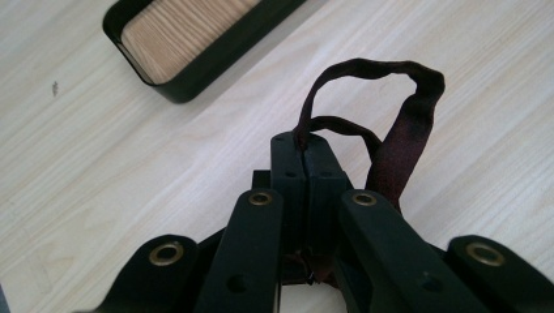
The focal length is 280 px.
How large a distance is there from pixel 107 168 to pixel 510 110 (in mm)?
280

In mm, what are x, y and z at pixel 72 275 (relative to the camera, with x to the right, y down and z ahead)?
(-146, 85, 201)

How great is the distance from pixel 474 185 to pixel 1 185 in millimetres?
354

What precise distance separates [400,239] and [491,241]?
0.81 inches

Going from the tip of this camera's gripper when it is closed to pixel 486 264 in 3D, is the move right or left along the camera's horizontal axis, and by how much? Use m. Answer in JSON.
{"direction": "right", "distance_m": 0.032}

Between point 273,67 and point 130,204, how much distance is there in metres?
0.147

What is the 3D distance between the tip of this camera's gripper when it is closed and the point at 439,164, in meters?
0.107

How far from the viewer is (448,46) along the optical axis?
0.189 meters

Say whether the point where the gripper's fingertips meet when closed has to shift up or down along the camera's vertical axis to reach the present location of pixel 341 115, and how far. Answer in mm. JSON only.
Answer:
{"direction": "up", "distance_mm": 30}

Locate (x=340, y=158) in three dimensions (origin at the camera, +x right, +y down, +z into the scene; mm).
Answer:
(41, 1, 184)

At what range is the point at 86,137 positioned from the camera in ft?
0.758

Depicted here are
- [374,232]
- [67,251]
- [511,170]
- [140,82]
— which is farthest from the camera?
[140,82]

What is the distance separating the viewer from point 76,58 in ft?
0.847

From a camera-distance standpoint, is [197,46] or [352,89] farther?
[197,46]

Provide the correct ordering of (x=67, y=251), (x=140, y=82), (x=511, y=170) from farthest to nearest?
(x=140, y=82), (x=67, y=251), (x=511, y=170)

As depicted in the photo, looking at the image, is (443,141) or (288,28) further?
(288,28)

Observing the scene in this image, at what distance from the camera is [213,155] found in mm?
203

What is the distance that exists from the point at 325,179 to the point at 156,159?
0.539 feet

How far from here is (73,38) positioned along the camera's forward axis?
0.266m

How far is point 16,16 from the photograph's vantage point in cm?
29.2

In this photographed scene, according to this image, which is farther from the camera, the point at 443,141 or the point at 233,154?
the point at 233,154

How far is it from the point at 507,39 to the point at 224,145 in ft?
0.656

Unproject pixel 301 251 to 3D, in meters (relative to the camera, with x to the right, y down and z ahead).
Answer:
(0.008, 0.030, 0.091)

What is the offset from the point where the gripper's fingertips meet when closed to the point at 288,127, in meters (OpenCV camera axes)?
(-0.002, -0.022, 0.086)

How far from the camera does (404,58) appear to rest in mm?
193

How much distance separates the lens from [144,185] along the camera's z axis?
20.8 centimetres

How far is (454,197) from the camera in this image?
0.540 feet
